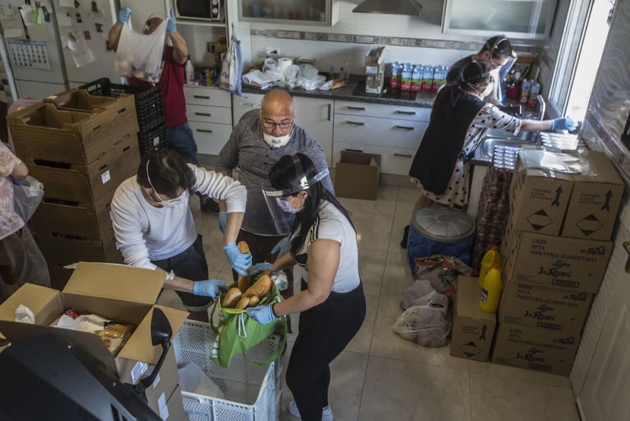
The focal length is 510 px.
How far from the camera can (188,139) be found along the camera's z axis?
4.15 metres

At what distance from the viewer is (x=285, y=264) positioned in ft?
7.28

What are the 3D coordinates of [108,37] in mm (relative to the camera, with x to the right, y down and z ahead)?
(-1823, -1521, 4516)

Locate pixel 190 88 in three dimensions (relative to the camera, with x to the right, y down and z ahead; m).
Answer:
(-1.13, -1.11, 4.68)

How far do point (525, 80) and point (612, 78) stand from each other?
189cm

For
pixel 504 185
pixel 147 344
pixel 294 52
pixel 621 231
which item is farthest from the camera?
pixel 294 52

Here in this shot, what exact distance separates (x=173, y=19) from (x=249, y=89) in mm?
992

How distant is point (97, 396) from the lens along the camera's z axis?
108 cm

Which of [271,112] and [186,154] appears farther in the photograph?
[186,154]

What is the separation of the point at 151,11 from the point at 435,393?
3.82 meters

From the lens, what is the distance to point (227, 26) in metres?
4.43

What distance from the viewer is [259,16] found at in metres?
4.50

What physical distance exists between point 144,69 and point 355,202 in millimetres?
2001

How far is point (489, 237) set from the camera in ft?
10.3

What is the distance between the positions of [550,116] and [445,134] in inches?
42.5

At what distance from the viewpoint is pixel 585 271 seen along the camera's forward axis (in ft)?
7.94

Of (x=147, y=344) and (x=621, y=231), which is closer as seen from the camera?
(x=147, y=344)

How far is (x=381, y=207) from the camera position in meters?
4.40

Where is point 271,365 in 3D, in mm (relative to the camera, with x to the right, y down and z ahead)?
(-172, 616, 2047)

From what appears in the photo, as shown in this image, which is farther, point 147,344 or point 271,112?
point 271,112

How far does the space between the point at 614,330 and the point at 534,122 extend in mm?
1566

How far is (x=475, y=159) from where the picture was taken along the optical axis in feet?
10.9

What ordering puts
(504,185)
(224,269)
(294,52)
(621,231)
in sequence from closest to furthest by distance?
1. (621,231)
2. (504,185)
3. (224,269)
4. (294,52)
